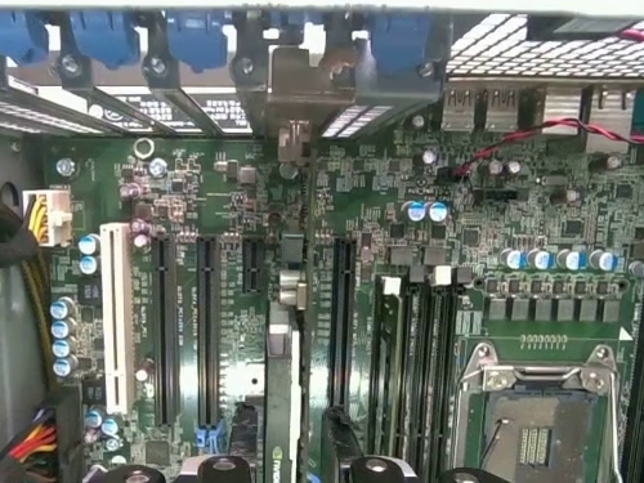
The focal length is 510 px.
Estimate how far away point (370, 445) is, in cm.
24.1
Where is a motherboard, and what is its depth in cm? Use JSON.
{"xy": [244, 290], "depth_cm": 23.1}
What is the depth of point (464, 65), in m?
0.168
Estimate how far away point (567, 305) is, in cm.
22.6
